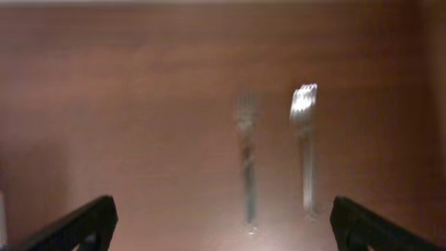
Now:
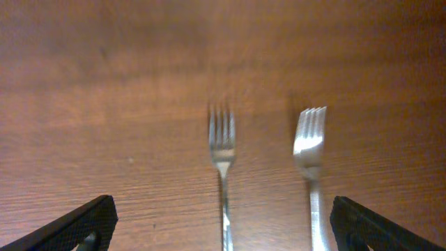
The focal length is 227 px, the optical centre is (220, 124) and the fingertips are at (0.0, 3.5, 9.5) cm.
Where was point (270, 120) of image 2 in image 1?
[277, 97]
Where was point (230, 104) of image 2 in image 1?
[249, 87]
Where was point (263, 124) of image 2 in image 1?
[272, 100]
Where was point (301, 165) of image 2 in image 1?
[296, 128]
